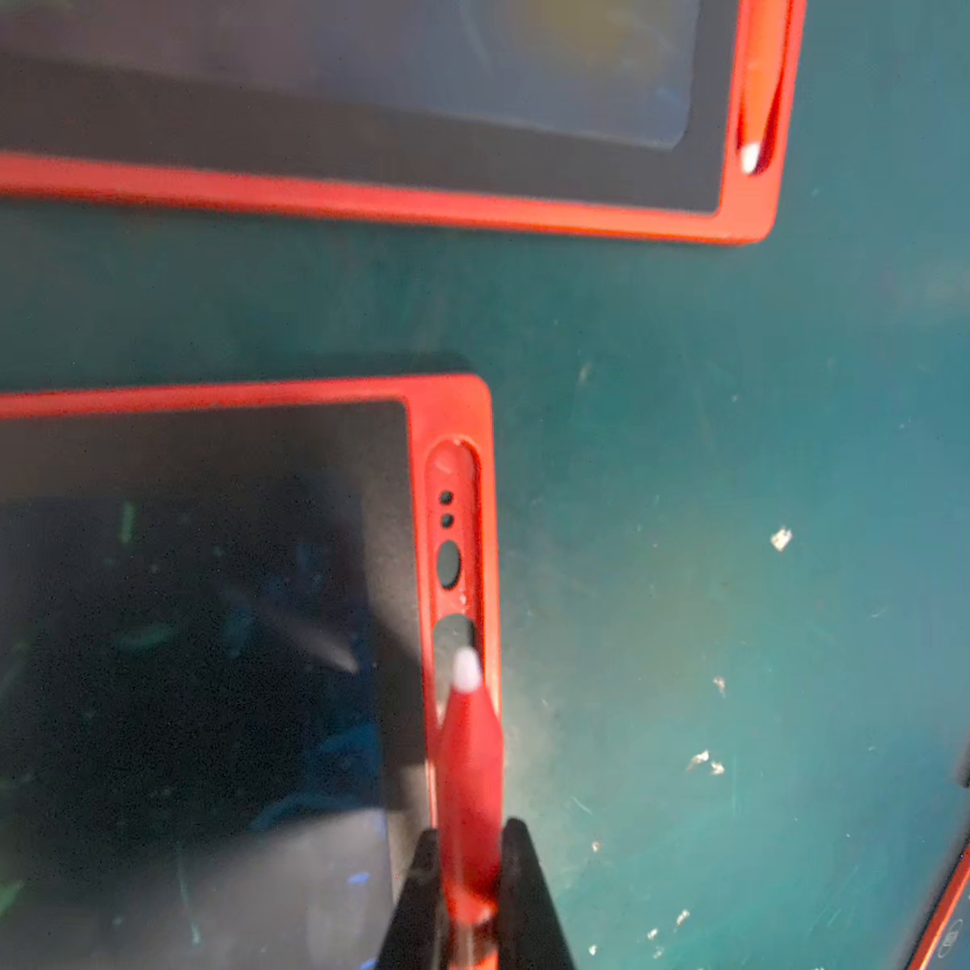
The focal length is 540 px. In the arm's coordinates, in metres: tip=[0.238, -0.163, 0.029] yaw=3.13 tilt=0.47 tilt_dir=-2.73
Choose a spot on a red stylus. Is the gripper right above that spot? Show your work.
Red stylus: at (471, 756)
Spot straight below the gripper: (440, 787)
Gap right in the picture ≈ -0.003 m
Gap up in the picture ≈ 0.022 m
Picture right, in the arm's axes = (cos(yaw), sin(yaw)) = (cos(3.13), sin(3.13)) = (-1.000, 0.012)
Picture up, in the arm's axes = (-sin(yaw), cos(yaw)) = (-0.012, -1.000)
Move = gap right * picture right + gap up * picture up = -0.003 * (-1.000, 0.012) + 0.022 * (-0.012, -1.000) = (0.003, -0.022) m
Goal = tip + move = (0.238, -0.163) + (0.003, -0.022) = (0.241, -0.185) m
Distance to move = sqrt(0.003^2 + (-0.022)^2) = 0.022 m
Lined up (within 0.02 m)? 0.022 >= 0.02, so no
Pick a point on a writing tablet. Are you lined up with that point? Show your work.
Writing tablet: at (40, 470)
Spot straight below the gripper: (440, 787)
Gap right in the picture ≈ -0.053 m
Gap up in the picture ≈ 0.062 m
Picture right, in the arm's axes = (cos(yaw), sin(yaw)) = (cos(3.13), sin(3.13)) = (-1.000, 0.012)
Picture up, in the arm's axes = (-sin(yaw), cos(yaw)) = (-0.012, -1.000)
Move = gap right * picture right + gap up * picture up = -0.053 * (-1.000, 0.012) + 0.062 * (-0.012, -1.000) = (0.052, -0.063) m
Goal = tip + move = (0.238, -0.163) + (0.052, -0.063) = (0.290, -0.226) m
Distance to move = sqrt(0.052^2 + (-0.063)^2) = 0.082 m
Lined up (within 0.02 m)? 0.082 >= 0.02, so no
